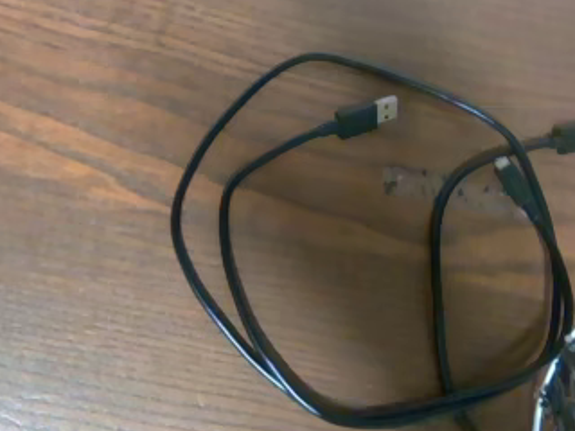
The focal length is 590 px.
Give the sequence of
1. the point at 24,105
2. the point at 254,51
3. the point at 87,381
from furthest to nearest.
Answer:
the point at 254,51
the point at 24,105
the point at 87,381

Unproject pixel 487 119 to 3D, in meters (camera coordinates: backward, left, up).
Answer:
(-0.325, -0.109, 0.053)

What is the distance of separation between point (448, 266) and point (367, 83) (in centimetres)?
10.5

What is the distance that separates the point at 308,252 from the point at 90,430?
0.127 meters

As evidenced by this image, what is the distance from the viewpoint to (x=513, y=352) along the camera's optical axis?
0.299 meters

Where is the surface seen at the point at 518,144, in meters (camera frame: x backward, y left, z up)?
(-0.324, -0.124, 0.039)

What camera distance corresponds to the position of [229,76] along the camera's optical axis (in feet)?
0.979

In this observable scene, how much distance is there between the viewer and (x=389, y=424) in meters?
0.275

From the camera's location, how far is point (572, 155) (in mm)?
333

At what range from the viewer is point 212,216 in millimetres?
280

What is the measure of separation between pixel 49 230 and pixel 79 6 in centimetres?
11.8

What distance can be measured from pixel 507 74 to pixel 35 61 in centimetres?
25.5

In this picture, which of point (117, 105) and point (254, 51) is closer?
point (117, 105)

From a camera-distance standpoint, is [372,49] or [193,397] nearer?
[193,397]

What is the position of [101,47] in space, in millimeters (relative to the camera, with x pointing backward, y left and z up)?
(-286, 94, 85)

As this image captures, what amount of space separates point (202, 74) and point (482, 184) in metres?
0.158

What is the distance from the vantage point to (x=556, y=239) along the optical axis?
319mm

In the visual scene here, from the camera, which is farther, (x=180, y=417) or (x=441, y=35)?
(x=441, y=35)

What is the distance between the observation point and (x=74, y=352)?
25.3 centimetres

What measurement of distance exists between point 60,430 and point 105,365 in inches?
1.26

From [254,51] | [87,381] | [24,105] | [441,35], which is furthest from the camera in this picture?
[441,35]

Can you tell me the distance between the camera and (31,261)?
0.257 metres

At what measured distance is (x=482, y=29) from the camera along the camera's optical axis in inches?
13.38
